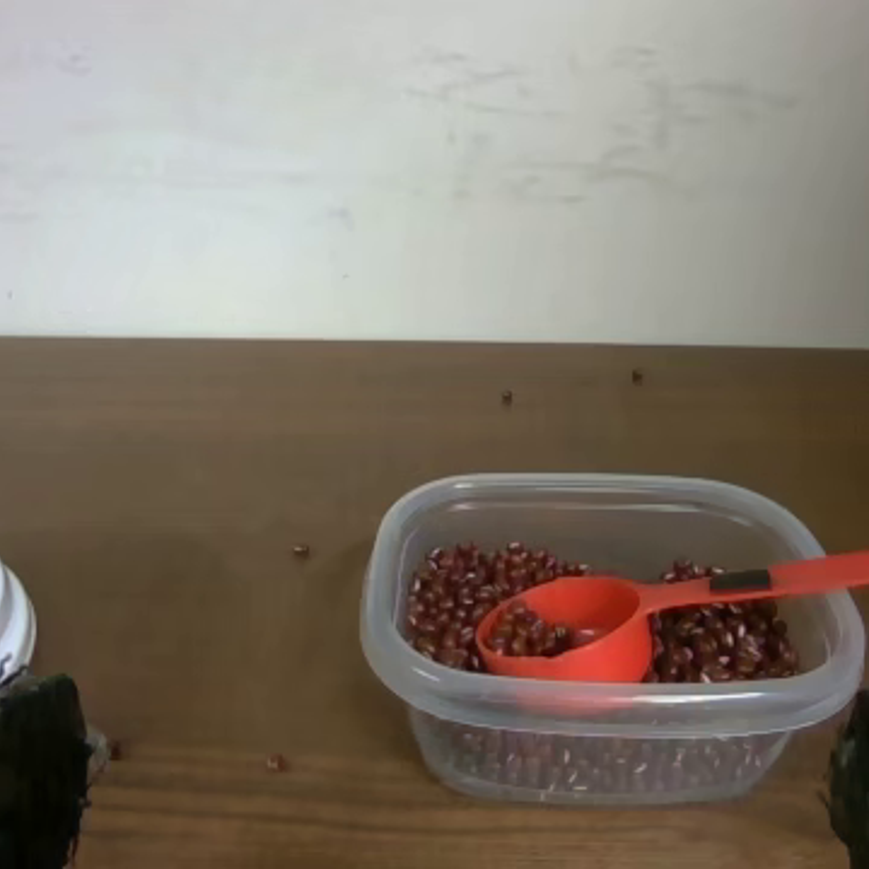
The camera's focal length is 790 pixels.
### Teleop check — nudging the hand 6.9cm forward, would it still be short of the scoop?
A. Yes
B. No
A.

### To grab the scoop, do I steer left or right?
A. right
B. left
A.

